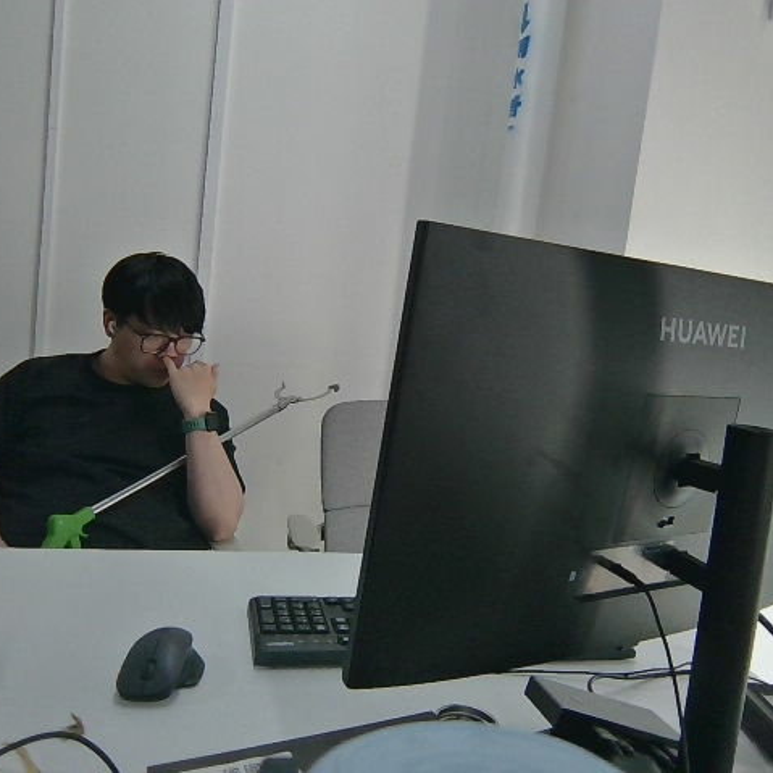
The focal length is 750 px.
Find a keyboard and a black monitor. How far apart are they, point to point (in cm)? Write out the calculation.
Keyboard: at (297, 631), depth ≈ 81.6 cm
Black monitor: at (562, 370), depth ≈ 51.7 cm
Difference in the image plane ≈ 35.7 cm
Depth difference = 81.6 - 51.7 = 29.9 cm
Straight-line distance = √(difference in the image plane² + depth difference²) = √(35.7² + 29.9²) = 46.6 cm
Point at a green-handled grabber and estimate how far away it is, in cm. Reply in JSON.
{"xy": [63, 531], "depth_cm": 123.5}
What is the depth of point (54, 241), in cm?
206.8
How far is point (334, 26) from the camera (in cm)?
217.6
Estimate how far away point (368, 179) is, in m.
2.273
